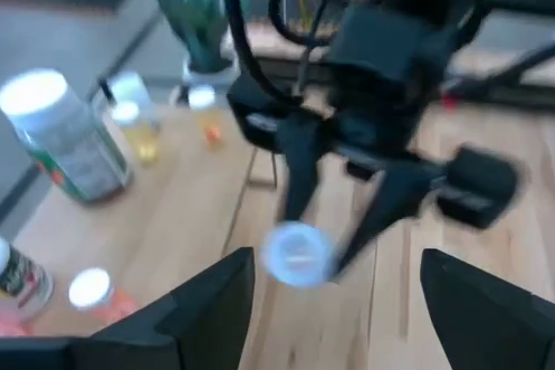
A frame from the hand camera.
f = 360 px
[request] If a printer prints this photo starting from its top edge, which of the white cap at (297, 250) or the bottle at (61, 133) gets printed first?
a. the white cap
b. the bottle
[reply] b. the bottle
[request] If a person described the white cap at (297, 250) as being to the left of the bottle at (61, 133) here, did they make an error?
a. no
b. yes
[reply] b. yes
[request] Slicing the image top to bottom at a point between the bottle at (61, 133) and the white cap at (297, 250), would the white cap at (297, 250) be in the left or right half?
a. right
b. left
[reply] a. right
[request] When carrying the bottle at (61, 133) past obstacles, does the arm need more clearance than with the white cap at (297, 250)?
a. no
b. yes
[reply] b. yes
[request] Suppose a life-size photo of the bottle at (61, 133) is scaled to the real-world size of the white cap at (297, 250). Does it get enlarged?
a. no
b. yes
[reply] a. no
